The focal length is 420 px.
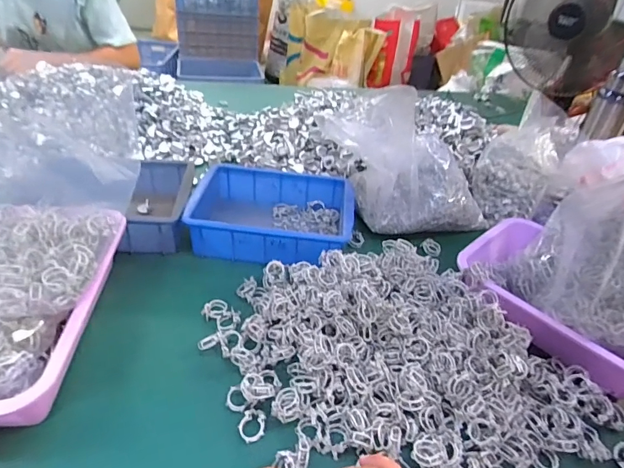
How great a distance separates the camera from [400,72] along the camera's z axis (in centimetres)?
265.6

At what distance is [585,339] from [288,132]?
2.018 ft

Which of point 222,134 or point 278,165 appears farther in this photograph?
point 222,134

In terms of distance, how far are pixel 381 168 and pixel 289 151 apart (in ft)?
0.768

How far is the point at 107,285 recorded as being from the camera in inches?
22.66

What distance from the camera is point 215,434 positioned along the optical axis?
42.7 cm

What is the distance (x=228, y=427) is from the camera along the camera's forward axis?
0.429 m

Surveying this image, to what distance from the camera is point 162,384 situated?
1.538 feet

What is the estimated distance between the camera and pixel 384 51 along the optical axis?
259.2 centimetres

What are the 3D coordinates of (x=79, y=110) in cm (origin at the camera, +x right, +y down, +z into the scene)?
(-45.7, -24.3, 81.7)

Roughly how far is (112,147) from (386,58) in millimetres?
2210

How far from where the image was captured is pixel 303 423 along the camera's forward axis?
431 millimetres

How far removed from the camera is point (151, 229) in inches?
23.51

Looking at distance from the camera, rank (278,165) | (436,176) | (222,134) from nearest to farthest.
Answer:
1. (436,176)
2. (278,165)
3. (222,134)

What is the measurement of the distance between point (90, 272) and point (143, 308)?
115mm

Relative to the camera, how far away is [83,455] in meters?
0.408

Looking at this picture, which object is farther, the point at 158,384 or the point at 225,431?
the point at 158,384

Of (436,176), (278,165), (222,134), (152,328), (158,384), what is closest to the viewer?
(158,384)

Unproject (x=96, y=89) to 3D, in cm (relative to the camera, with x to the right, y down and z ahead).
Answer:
(-43.6, -29.3, 83.9)

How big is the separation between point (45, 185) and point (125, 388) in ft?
1.438

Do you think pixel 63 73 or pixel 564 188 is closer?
pixel 564 188

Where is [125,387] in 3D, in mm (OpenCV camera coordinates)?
(-208, 172, 463)

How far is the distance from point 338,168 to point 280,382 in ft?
1.466
